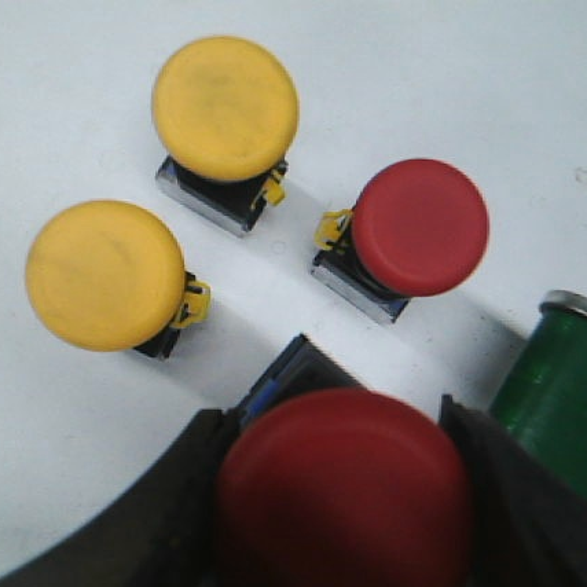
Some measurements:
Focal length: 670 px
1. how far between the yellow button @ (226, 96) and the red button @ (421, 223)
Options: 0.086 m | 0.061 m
0.061 m
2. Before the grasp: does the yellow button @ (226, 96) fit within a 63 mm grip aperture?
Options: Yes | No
Yes
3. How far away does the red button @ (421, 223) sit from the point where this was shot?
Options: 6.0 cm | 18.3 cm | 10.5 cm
18.3 cm
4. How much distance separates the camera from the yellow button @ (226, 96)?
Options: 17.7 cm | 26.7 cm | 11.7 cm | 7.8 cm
17.7 cm
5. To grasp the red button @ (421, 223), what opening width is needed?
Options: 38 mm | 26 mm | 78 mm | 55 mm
38 mm
